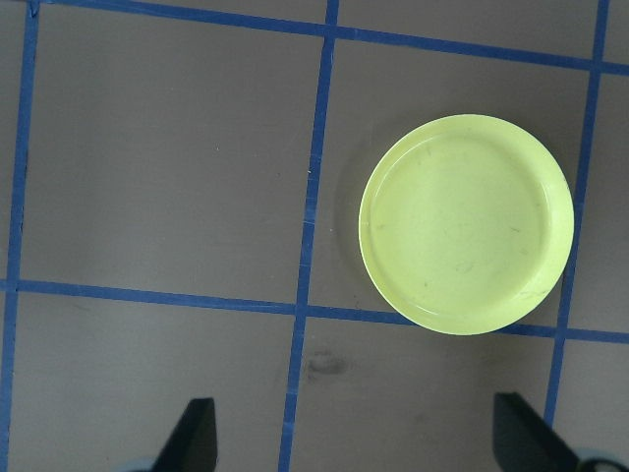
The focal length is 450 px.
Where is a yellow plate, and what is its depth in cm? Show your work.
Pixel: (466, 223)
Edge pixels: (466, 114), (466, 334)
Apparent size = 334 - 114 = 220 px
Actual size ≈ 18.5 cm
Distance = focal length × actual size / apparent size = 450 × 18.5 / 220 = 37.8 cm
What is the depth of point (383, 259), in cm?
39.0
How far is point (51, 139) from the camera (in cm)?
37.1
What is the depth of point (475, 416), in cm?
41.1
